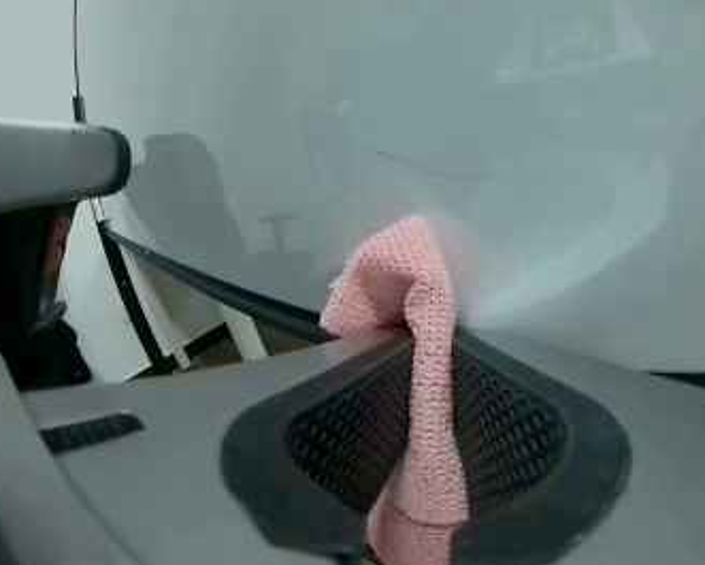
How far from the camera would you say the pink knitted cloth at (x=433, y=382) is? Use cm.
11.0

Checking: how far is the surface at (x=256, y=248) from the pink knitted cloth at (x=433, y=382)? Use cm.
12.1

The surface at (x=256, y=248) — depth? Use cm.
18.5

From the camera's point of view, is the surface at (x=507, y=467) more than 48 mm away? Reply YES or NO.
YES.

